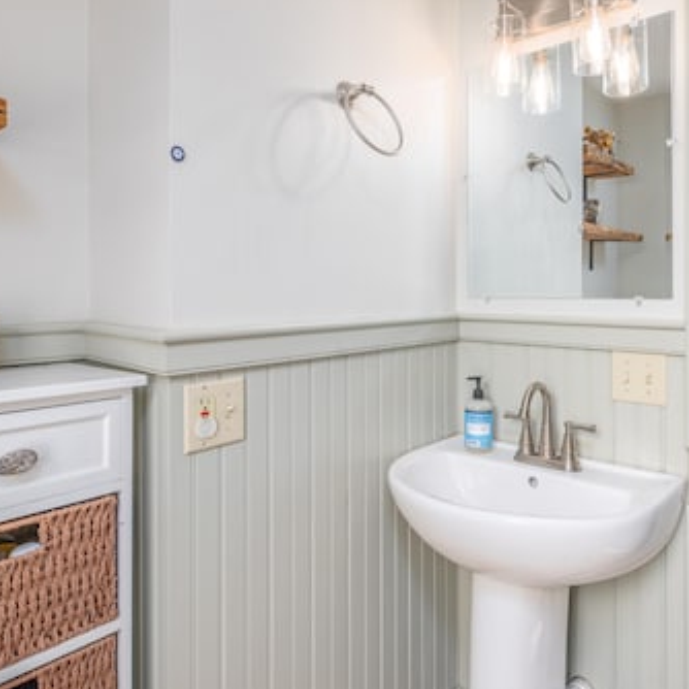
Q: how far away is the wall mirror at (x=572, y=190) from point (x=312, y=199)
Round it.
A: The distance is about 0.6 meters.
Q: Which one is closer up, the wall mirror or point (x=104, y=611)?
A: Pretty sure it's point (x=104, y=611).
Q: Guess how far point (x=624, y=197) is from the lens. Round it.
A: About 1.5 meters.
Q: Camera-wise, point (x=312, y=199) or point (x=467, y=42), which is closer?
A: That's point (x=312, y=199).
Q: Give an estimate of the distance between point (x=467, y=42) and point (x=104, y=611). Round it.
A: Roughly 1.5 meters.
